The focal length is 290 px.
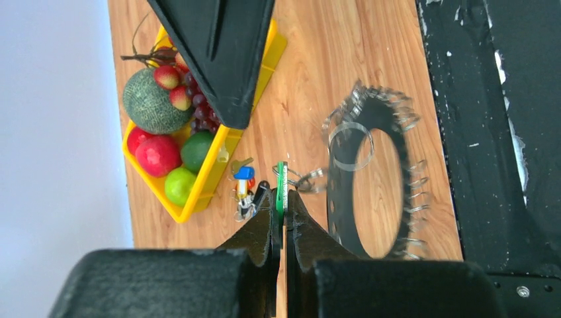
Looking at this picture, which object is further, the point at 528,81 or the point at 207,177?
the point at 207,177

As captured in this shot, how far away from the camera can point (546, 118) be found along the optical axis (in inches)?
10.77

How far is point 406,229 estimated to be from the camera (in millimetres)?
353

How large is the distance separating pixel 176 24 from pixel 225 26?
0.81 inches

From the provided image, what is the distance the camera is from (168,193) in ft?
1.650

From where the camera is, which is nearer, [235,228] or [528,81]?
[528,81]

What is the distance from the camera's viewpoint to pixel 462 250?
32.1cm

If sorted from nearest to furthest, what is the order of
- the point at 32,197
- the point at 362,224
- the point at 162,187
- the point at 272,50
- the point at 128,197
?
the point at 362,224, the point at 272,50, the point at 162,187, the point at 32,197, the point at 128,197

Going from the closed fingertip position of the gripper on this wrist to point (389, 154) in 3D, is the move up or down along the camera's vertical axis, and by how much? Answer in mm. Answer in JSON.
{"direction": "up", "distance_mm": 26}

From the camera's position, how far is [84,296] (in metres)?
0.031

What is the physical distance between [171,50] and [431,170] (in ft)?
1.442

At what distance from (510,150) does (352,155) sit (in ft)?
0.564

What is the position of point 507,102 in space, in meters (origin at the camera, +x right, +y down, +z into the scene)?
(0.227, -0.061, 0.290)

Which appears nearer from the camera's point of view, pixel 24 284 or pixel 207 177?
pixel 207 177

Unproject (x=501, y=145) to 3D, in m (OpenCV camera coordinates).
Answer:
(0.224, -0.017, 0.294)

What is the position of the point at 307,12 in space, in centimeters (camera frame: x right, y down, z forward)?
(3.3, -22.0, 42.1)

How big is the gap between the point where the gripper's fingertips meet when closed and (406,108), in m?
0.262

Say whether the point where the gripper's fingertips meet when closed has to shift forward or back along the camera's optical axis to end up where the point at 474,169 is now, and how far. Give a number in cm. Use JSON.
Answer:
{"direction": "forward", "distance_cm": 16.0}

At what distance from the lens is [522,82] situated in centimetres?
28.3

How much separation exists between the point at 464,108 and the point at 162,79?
40.9cm

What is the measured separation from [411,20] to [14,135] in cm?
75.4

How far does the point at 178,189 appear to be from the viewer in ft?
1.627

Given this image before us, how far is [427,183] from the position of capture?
338 millimetres

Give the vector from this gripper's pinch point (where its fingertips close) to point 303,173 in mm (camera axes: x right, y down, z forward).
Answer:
(28, 0, 283)

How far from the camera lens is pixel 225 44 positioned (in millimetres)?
126

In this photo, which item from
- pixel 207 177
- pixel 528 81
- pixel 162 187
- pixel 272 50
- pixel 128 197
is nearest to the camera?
pixel 528 81

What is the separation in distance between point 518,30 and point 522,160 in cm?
13.1
